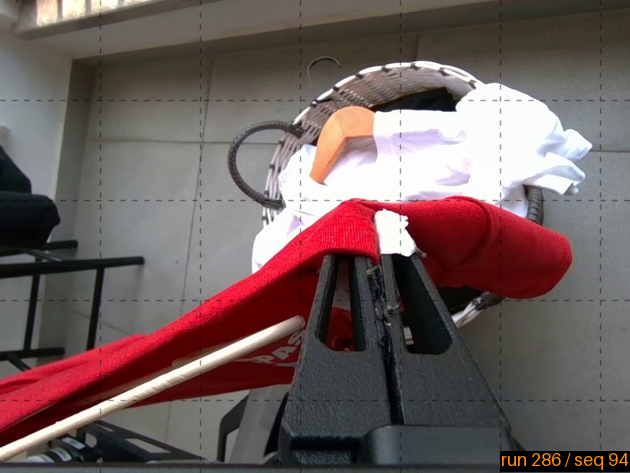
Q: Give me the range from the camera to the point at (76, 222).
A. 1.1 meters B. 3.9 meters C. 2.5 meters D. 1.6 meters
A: D.
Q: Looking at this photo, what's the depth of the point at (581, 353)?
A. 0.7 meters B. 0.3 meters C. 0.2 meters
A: A.
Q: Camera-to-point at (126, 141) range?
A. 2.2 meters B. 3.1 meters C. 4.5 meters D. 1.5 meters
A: D.
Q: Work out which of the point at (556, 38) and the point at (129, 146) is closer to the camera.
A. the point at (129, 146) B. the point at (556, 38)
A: B.
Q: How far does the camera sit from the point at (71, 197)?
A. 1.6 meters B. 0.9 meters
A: A.
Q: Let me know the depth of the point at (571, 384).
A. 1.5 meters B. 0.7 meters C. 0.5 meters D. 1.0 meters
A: B.
